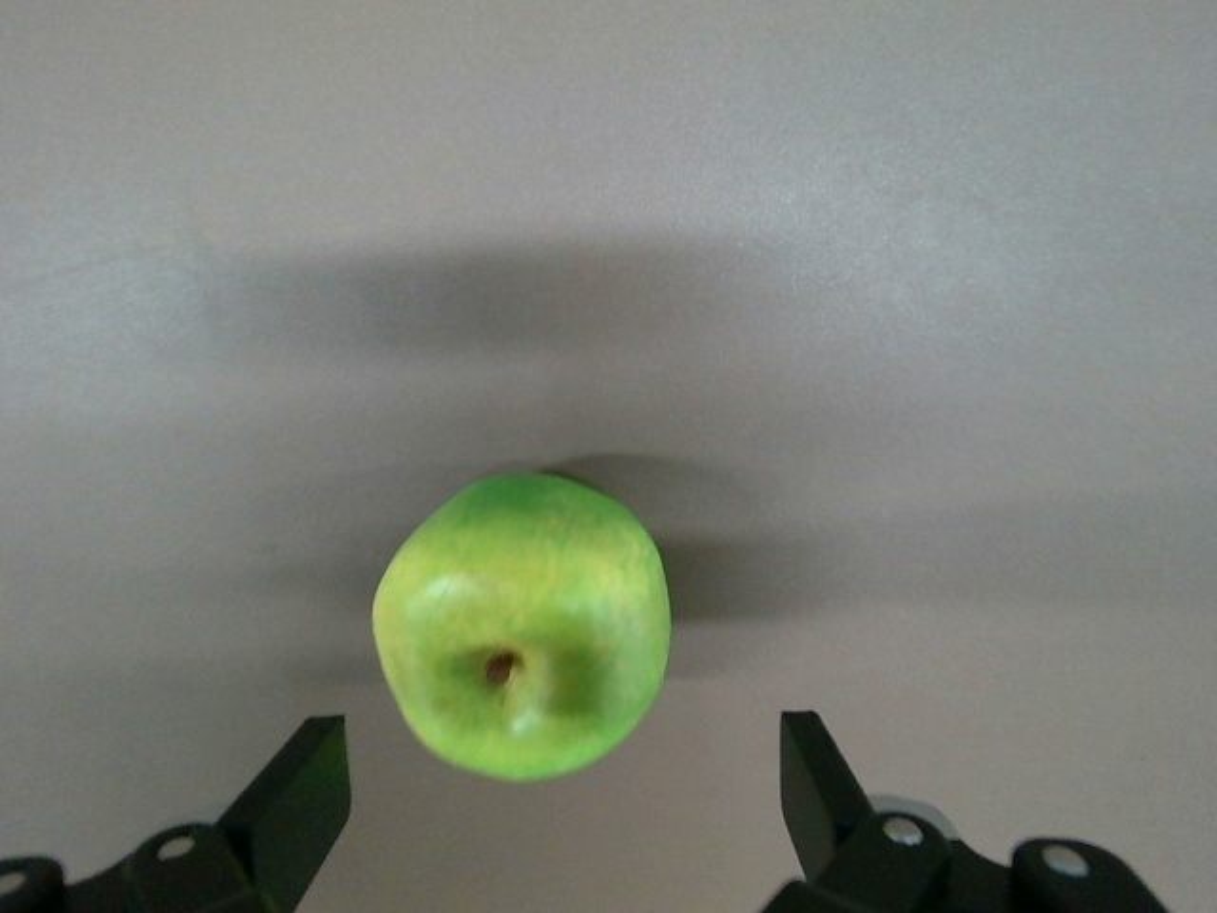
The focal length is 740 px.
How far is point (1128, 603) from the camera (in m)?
0.231
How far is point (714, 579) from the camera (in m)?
0.242
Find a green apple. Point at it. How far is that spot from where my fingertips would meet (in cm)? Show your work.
Where the fingertips would meet: at (564, 727), depth ≈ 16.4 cm
Green apple: at (521, 619), depth ≈ 18.0 cm
Forward = object depth - fingertip depth = 18.0 - 16.4 = 1.6 cm
Right of the fingertips ≈ -1.1 cm
Down from the fingertips ≈ -2.1 cm
Distance = sqrt(forward^2 + right^2 + down^2) = sqrt(1.6^2 + (-1.1)^2 + (-2.1)^2) = 2.9 cm
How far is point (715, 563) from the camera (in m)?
0.241
